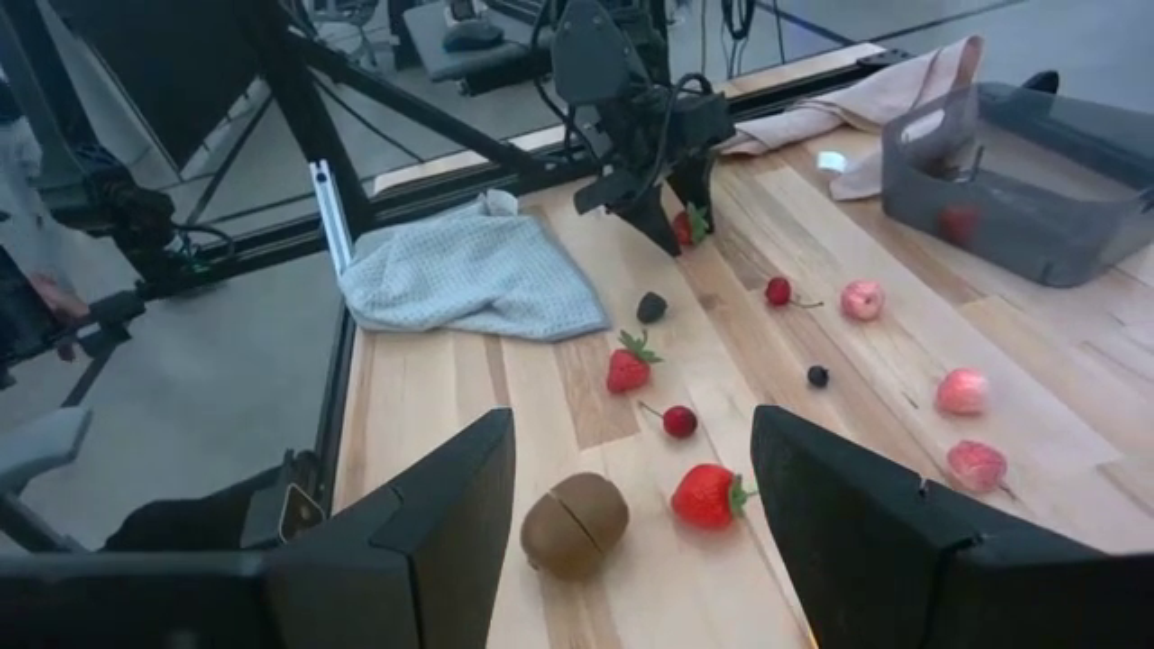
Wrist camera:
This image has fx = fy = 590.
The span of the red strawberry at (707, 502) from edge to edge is 0.035 m.
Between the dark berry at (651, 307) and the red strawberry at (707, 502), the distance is 0.199 m.
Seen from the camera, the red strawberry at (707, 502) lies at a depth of 0.338 m.
